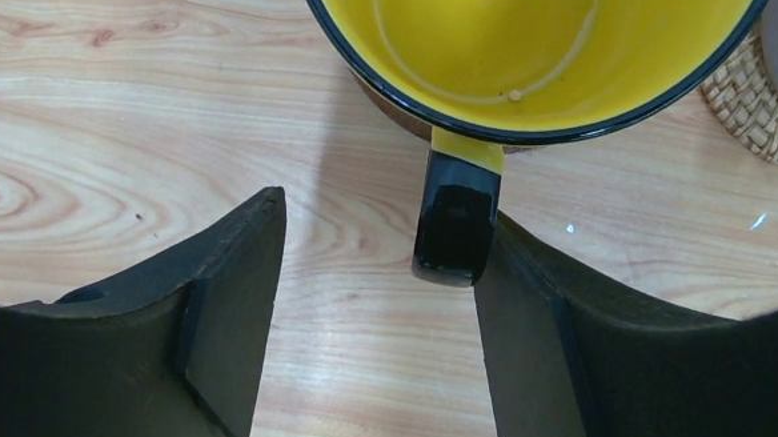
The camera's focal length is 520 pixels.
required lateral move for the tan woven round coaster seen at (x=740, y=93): Right.
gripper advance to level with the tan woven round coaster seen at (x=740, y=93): 0.045 m.
